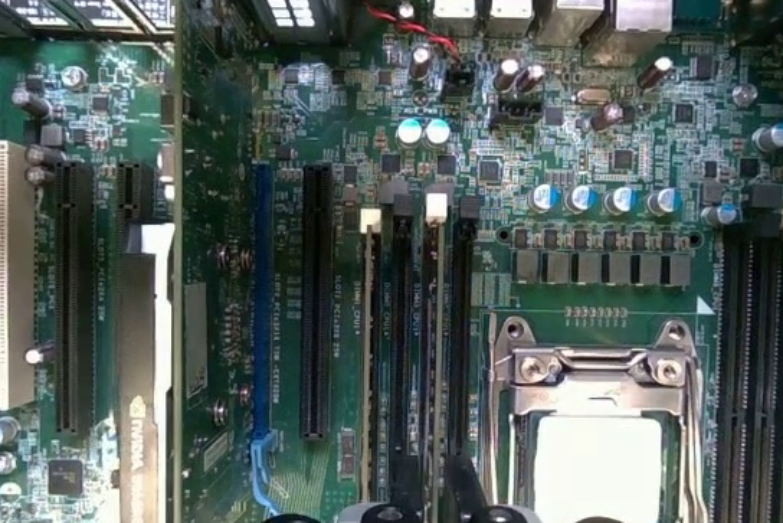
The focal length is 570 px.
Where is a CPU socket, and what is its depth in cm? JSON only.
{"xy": [599, 425], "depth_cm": 18.9}
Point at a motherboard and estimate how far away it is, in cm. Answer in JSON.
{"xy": [619, 120], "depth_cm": 19.1}
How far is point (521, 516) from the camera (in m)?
0.111
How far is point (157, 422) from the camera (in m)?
0.125
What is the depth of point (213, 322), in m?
0.144
